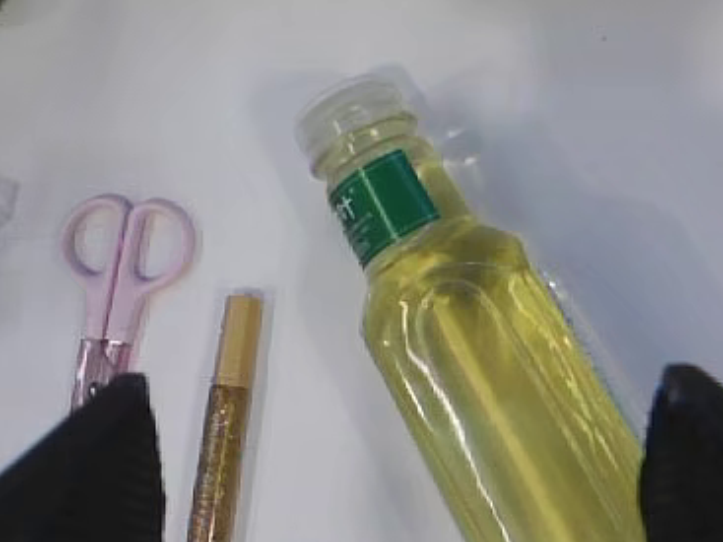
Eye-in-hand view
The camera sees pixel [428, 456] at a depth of 29.3 centimetres.
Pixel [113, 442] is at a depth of 10.4 centimetres.
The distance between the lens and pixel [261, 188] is 36.9 centimetres.
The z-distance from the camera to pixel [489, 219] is 34.9 centimetres.
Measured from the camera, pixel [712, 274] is 33.0 centimetres away.
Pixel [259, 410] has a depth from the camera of 35.8 centimetres.
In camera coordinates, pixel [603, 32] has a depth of 34.8 centimetres.
